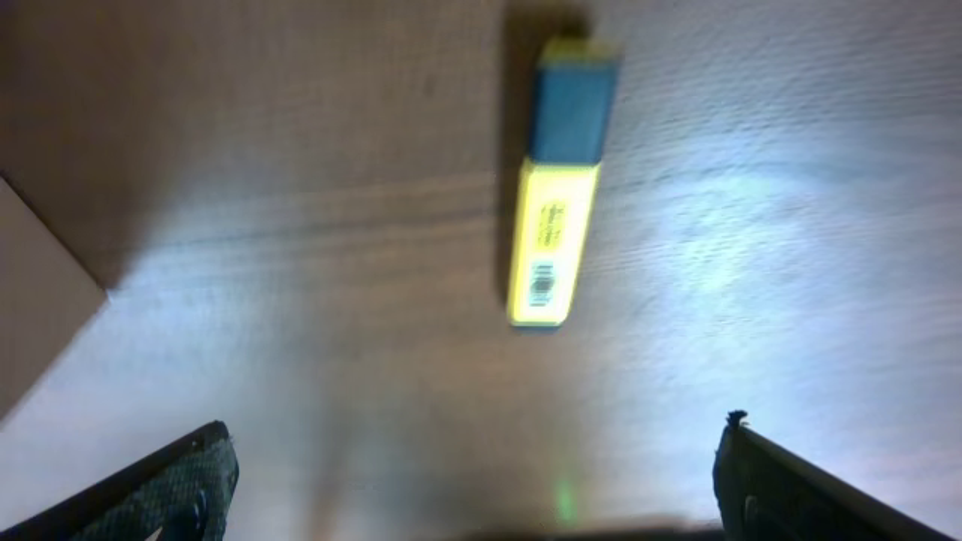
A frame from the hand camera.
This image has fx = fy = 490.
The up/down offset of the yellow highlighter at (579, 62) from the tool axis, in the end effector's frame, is 67 mm up.
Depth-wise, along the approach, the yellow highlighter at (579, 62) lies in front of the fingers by 77 mm.
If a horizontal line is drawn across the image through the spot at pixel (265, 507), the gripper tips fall above it.
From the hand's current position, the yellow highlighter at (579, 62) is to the right.
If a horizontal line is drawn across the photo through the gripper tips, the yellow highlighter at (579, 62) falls above it.
